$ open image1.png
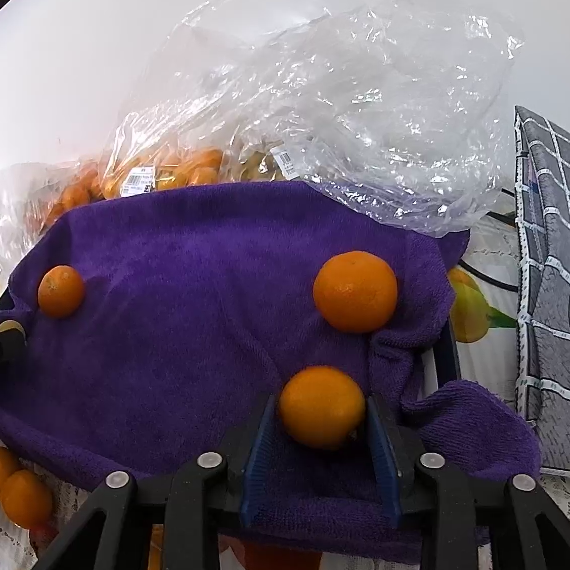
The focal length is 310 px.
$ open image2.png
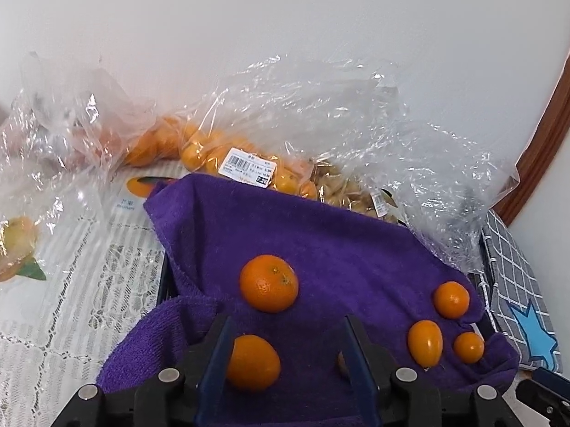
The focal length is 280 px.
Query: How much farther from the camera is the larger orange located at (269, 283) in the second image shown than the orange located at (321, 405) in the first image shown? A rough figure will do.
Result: 8 cm
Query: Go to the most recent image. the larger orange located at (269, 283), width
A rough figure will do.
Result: 4 cm
